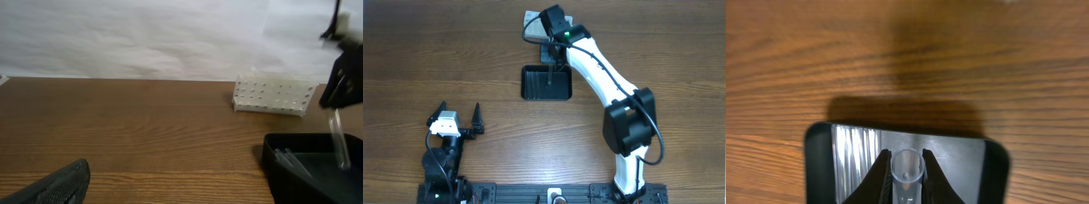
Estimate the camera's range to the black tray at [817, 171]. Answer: 193 mm
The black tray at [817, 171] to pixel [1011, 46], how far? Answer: 232 mm
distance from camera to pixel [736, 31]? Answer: 218 mm
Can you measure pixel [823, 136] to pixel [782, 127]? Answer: 71 mm
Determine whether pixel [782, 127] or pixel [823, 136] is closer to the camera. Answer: Pixel [823, 136]
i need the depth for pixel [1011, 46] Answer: 178 mm
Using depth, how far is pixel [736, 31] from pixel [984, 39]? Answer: 280 mm
